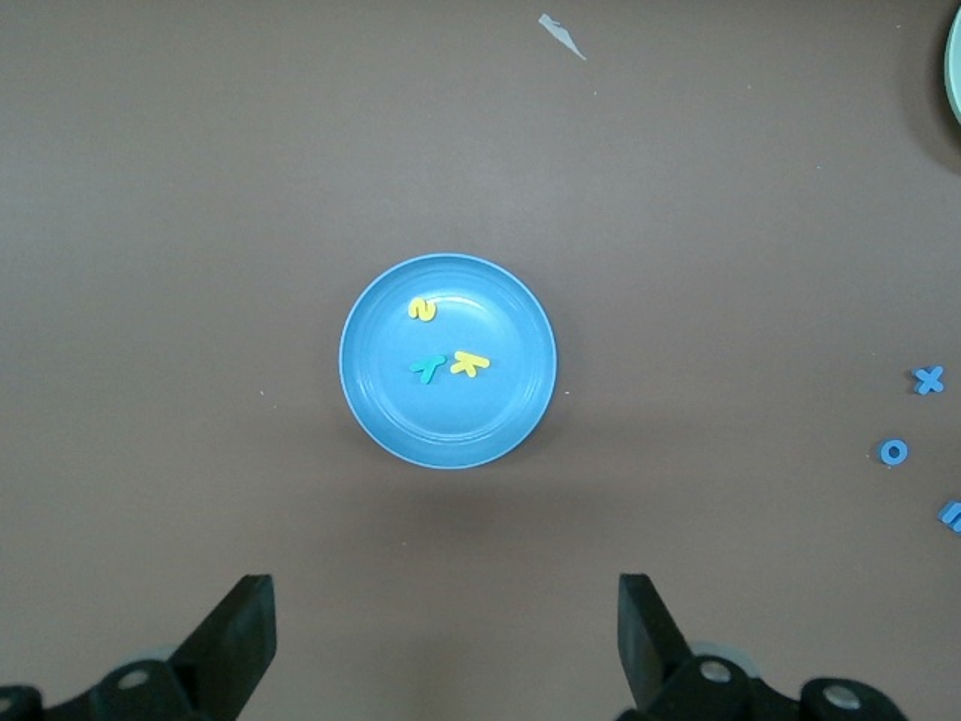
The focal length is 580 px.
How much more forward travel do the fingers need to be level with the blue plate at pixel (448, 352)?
38.6 cm

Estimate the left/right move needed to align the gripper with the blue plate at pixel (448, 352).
left 2.5 cm

